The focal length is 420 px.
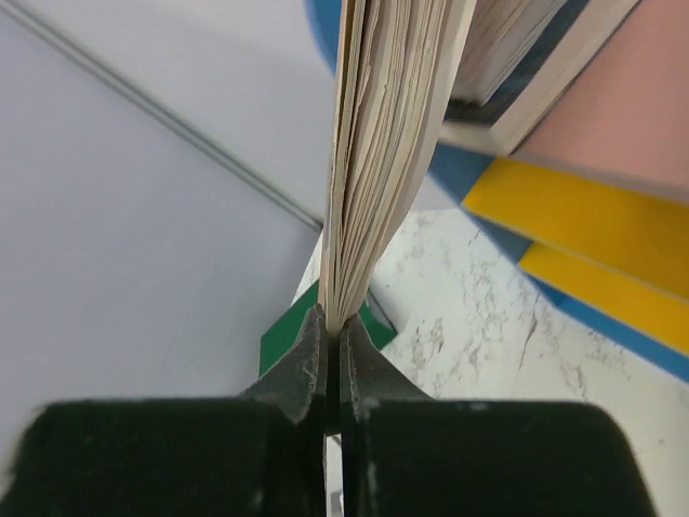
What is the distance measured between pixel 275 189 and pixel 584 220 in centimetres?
81.3

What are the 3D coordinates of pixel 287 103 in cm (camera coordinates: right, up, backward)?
(-9.5, 25.8, -70.1)

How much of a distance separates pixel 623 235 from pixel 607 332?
28.1 centimetres

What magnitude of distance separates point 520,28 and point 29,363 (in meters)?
0.889

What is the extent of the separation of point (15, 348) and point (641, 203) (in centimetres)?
91.4

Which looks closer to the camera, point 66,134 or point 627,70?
point 627,70

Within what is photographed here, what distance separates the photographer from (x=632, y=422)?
47.0 centimetres

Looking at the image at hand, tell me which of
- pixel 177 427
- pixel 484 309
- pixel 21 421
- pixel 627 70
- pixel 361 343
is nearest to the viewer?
pixel 177 427

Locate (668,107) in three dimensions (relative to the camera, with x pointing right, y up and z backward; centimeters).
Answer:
(13.5, 6.3, -17.5)

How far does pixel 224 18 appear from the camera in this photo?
576 millimetres

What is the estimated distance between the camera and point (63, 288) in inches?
30.28

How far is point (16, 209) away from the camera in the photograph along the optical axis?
720 millimetres

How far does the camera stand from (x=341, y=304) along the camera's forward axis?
0.407 feet

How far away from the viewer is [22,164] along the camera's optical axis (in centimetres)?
72.2

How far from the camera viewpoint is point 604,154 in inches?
7.35

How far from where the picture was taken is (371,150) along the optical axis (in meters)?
0.116

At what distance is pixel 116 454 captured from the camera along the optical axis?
0.032m

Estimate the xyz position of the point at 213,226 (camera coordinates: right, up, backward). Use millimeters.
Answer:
(-297, 72, -957)

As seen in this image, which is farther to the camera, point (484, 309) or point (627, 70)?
point (484, 309)

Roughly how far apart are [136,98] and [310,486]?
3.056 ft

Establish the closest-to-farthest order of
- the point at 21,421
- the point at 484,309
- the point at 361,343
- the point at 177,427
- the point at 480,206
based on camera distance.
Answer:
the point at 177,427 < the point at 361,343 < the point at 480,206 < the point at 484,309 < the point at 21,421

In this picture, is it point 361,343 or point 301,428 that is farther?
point 361,343

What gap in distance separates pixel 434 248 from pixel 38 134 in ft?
2.424
